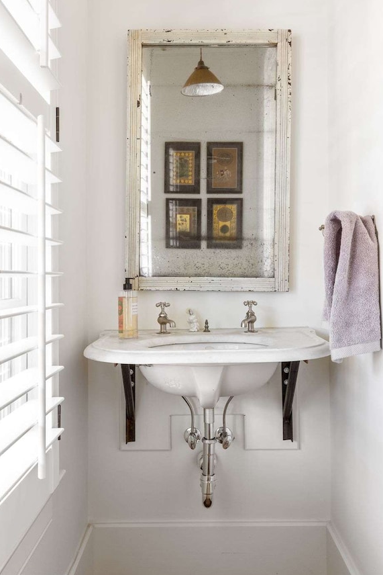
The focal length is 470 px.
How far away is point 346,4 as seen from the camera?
141cm

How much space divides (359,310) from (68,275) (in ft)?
2.70

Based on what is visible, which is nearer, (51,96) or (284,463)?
(51,96)

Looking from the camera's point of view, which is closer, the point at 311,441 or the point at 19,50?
the point at 19,50

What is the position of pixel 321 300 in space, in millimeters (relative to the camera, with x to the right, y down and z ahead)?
(452, 45, 1625)

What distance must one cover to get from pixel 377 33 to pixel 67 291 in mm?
1070

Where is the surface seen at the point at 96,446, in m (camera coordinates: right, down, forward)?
(-0.33, 0.55, 1.62)

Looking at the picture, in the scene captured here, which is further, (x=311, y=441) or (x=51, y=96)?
(x=311, y=441)

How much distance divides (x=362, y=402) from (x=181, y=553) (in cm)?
82

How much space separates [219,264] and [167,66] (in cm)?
70

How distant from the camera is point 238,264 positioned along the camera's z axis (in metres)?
1.60

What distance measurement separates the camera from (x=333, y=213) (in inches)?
46.4

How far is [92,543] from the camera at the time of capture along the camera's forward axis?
157 centimetres

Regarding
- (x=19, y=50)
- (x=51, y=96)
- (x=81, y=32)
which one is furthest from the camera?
(x=81, y=32)

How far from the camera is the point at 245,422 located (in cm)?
162

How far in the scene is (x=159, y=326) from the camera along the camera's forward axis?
1616mm

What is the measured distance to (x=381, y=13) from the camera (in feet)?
3.68

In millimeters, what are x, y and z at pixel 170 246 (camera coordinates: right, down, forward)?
(-74, -142, 1599)

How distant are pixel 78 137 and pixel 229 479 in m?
1.25

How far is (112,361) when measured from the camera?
1204mm

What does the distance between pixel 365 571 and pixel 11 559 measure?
92 cm

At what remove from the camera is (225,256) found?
63.1 inches

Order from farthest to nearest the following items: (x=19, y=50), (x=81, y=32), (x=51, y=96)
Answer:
(x=81, y=32)
(x=51, y=96)
(x=19, y=50)
